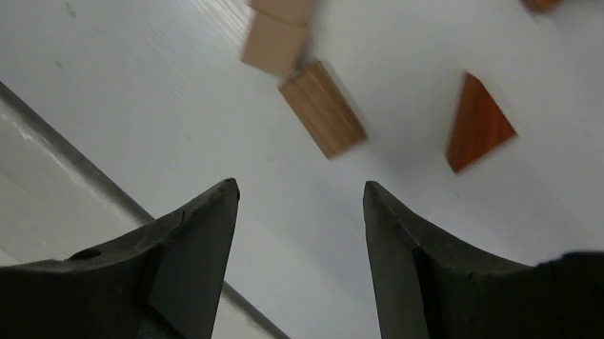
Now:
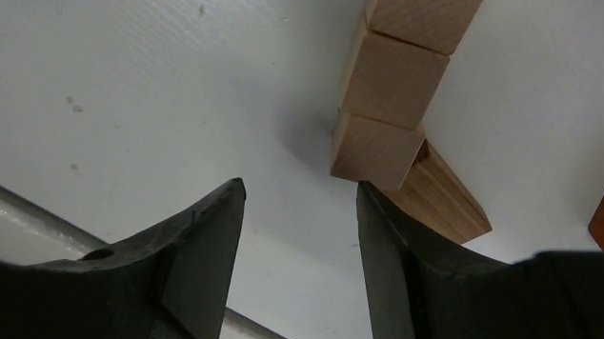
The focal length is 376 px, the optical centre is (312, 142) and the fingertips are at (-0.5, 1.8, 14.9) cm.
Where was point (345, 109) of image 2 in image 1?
[254, 6]
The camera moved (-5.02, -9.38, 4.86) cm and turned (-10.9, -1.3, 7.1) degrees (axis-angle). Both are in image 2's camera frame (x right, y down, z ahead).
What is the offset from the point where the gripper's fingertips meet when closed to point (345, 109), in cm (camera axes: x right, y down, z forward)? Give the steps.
Same point in image 1: (254, 6)
Lens distortion: small
With the camera's turn undone = (254, 6) rotated by (10.9, 1.3, -7.1) degrees = (235, -72)
Parallax in y = -72 - 109 = -181 px
Pixels from centre = -72 - 142 = -214 px
Depth = (focal length * move down - pixels from centre * move ahead) / parallax = (376 * (-9.38) - (-214) * 4.86) / (-181) = (-3526.88 - (-1040.04)) / (-181) = -2486.84 / (-181) = 13.7 cm
Right of the camera = (x - centre x) * depth / focal length = (345 - 312) * 13.7 / 376 = 1.2 cm
Down from the camera = (y - centre y) * depth / focal length = (109 - 142) * 13.7 / 376 = -1.2 cm
Offset = (right, down, depth) - fingertips = (1.2, -1.2, 13.7) - (-0.5, 1.8, 14.9) = (1.7, -3.0, -1.2) cm
Between the fingers? no
